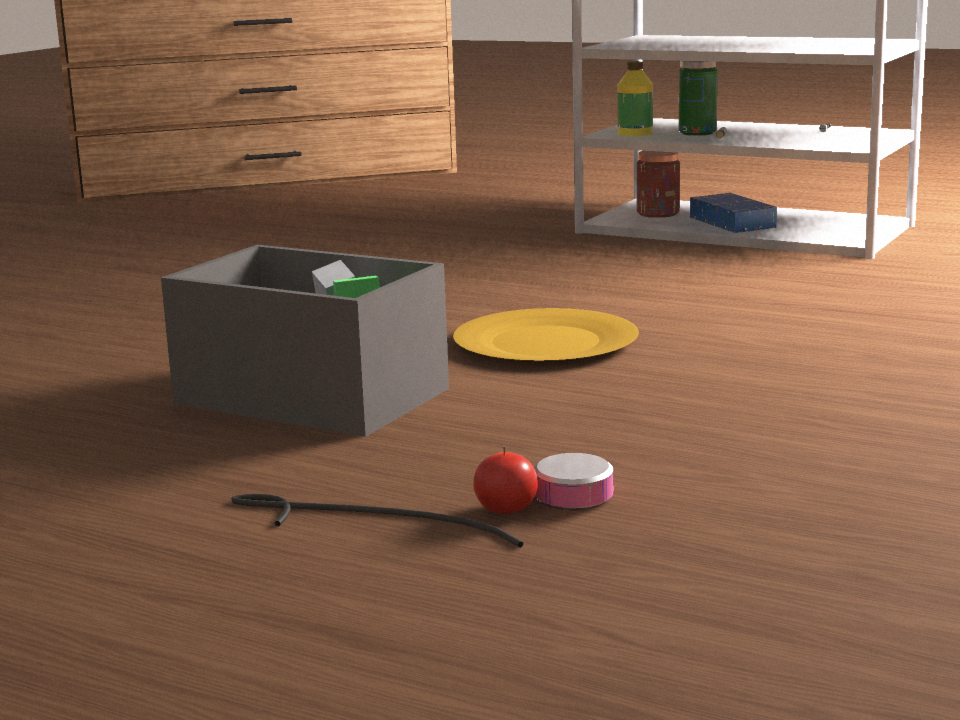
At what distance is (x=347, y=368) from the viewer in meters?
1.766

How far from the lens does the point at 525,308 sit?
2317mm

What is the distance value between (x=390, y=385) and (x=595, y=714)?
2.400 feet

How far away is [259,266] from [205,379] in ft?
0.722

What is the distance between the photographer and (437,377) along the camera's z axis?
1.916 meters

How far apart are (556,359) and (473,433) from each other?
0.868 feet

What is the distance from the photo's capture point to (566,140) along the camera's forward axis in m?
3.912

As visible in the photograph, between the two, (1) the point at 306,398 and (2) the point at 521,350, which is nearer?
(1) the point at 306,398

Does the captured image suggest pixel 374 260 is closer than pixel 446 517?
No

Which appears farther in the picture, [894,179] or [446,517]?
[894,179]

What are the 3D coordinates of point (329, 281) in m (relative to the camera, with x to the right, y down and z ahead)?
(-0.192, -0.100, 1.885)

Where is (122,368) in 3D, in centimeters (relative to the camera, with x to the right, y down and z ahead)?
(-50.5, 1.2, 208.1)

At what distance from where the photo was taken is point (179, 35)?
3235mm

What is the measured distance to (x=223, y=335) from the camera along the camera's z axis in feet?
6.062

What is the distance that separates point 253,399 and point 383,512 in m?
0.370

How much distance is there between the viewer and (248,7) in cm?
325.7

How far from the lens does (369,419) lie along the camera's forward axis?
178.4cm

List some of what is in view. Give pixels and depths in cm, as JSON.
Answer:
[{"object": "can", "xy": [574, 481], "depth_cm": 153.5}]
